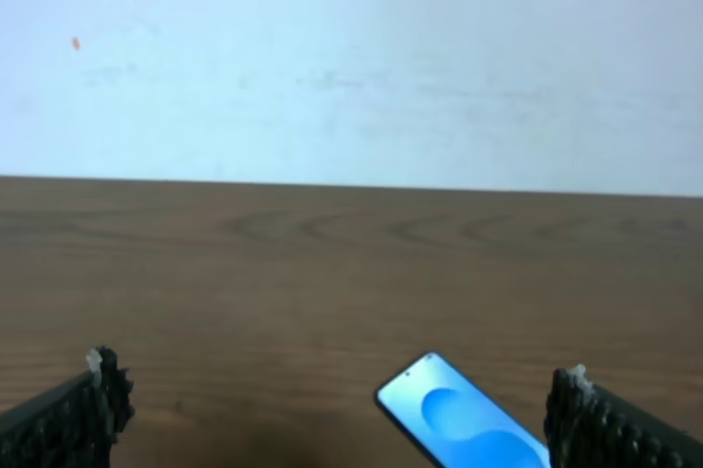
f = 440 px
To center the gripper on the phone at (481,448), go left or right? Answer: right
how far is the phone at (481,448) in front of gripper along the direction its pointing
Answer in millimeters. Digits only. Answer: 149
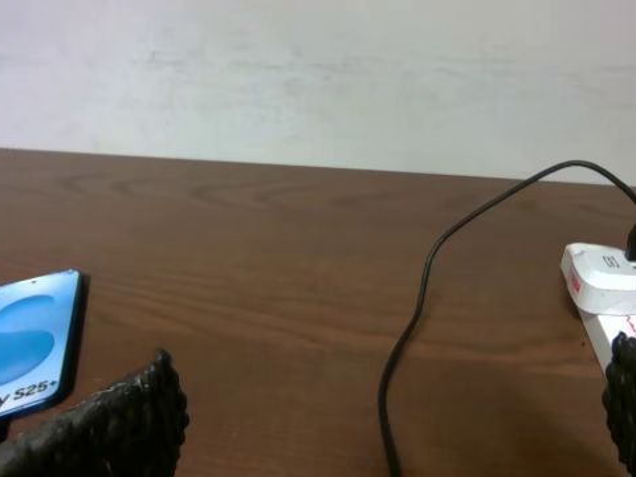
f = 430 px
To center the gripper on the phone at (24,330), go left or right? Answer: left
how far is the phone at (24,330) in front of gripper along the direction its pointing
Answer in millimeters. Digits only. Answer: 196
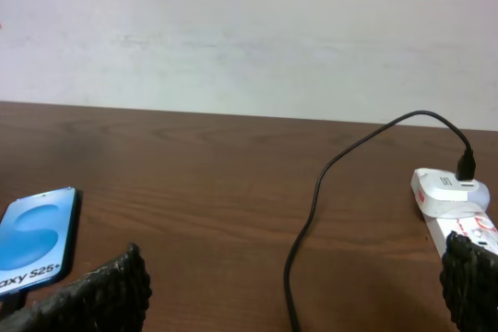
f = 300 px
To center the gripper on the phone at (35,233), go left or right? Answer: left
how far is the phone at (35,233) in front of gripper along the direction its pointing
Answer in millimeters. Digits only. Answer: 188
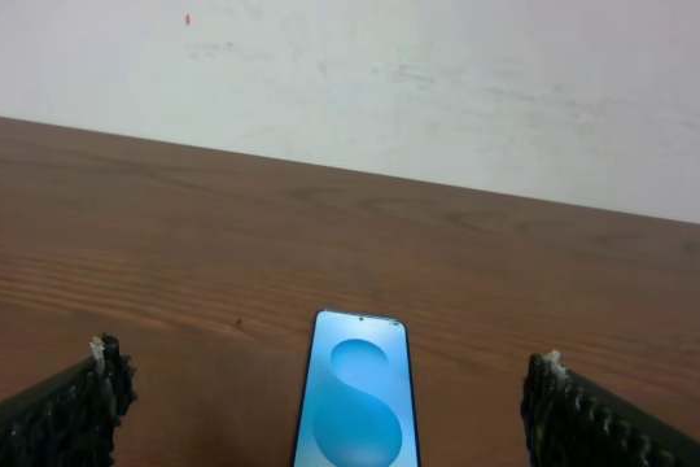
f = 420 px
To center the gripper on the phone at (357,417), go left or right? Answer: right
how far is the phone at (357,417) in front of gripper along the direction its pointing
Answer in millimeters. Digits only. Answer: 117
